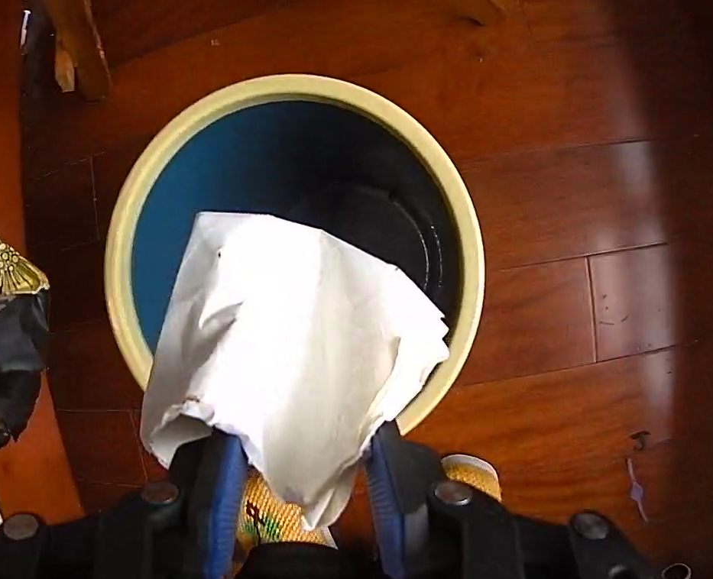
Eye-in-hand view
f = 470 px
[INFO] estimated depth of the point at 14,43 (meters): 0.381
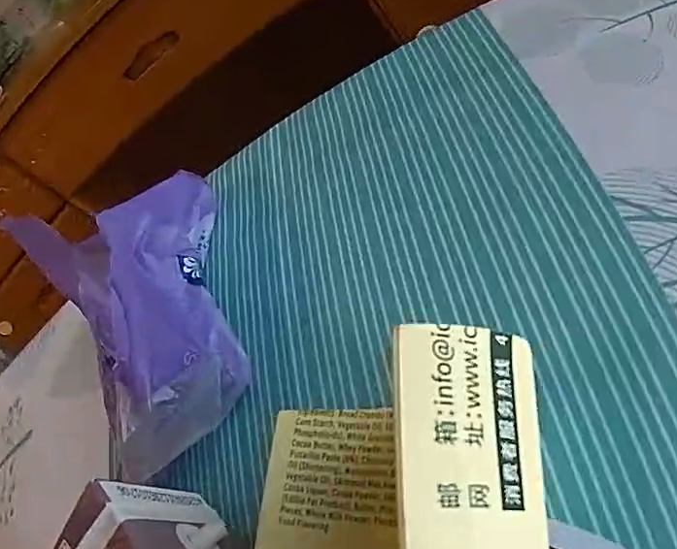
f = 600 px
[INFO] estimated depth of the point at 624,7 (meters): 0.214
